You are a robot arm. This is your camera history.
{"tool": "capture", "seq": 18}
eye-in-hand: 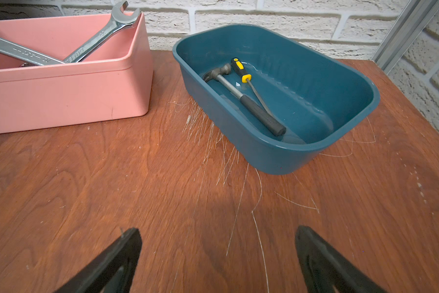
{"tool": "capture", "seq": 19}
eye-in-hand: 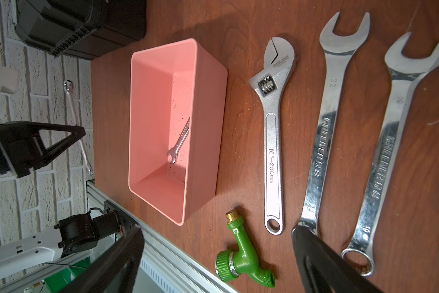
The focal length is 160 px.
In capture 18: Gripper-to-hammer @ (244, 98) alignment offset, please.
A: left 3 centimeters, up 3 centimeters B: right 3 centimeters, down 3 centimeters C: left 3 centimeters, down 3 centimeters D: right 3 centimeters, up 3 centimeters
D
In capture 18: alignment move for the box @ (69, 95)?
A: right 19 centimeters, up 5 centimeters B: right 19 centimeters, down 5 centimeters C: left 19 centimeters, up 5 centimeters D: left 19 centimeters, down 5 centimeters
C
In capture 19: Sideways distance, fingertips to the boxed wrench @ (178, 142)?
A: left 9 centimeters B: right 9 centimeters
A
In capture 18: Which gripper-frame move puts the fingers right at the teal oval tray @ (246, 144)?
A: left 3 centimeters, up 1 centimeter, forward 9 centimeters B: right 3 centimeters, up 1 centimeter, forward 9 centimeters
B
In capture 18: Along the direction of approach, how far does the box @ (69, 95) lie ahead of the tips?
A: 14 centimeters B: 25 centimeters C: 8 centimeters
A
